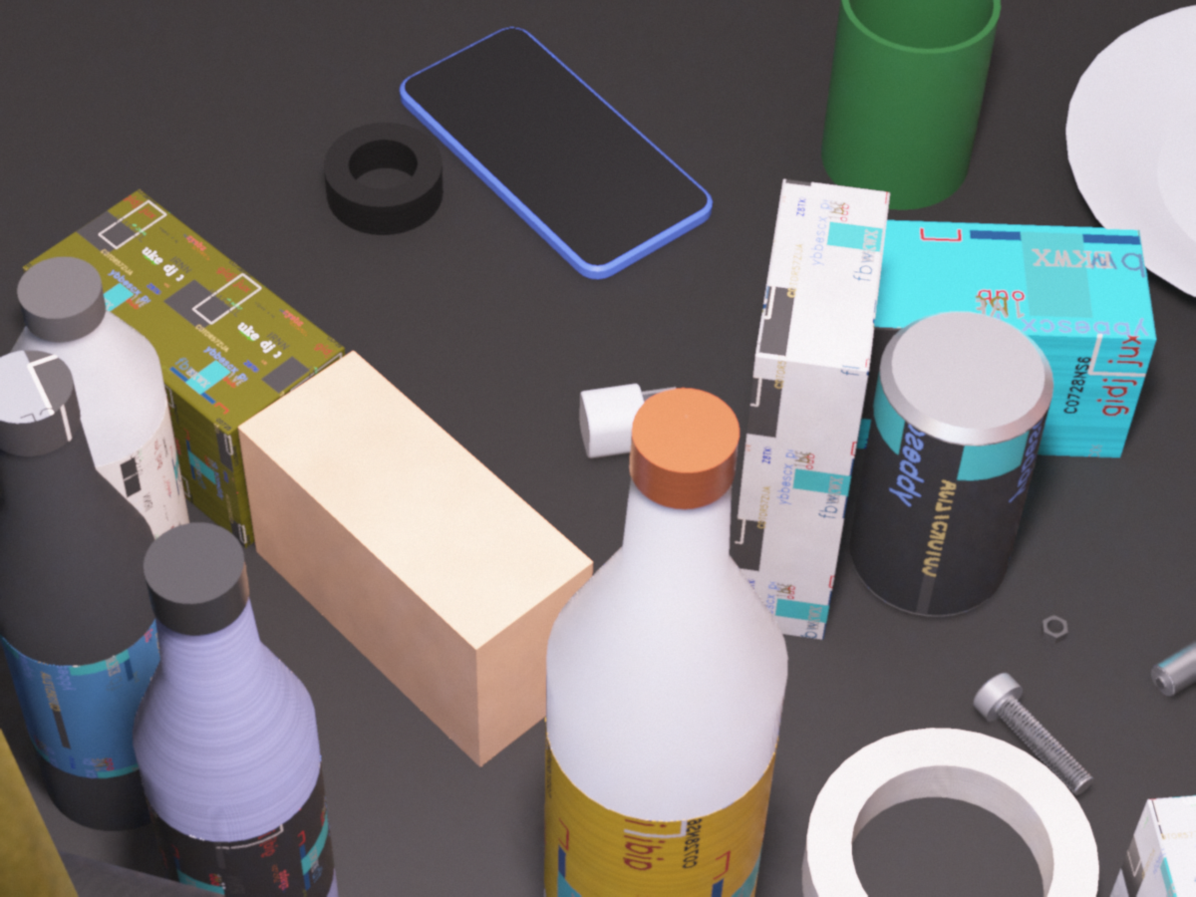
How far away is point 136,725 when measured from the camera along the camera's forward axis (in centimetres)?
80.5

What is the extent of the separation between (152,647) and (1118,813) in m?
0.377

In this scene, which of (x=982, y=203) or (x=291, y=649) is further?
(x=982, y=203)

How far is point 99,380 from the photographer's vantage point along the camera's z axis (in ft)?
2.968

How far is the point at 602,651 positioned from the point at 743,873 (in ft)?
0.435

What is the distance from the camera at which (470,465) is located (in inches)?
37.42

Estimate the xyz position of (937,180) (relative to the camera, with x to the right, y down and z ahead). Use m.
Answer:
(0.158, -0.125, 1.145)

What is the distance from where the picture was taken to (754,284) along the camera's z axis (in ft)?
3.687

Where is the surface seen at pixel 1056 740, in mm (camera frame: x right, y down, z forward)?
(182, 116, 977)

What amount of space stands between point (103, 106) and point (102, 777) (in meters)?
0.402

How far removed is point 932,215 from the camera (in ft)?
3.783

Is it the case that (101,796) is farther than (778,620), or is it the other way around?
(778,620)

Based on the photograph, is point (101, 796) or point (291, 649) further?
point (291, 649)

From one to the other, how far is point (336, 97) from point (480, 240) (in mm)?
119

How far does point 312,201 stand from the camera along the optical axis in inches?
45.28

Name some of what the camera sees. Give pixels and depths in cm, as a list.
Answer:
- block (411,551): 92.5 cm
- phone (556,152): 116.2 cm

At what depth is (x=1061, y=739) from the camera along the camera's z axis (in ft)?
3.206

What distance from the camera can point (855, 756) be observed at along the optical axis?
3.090 feet
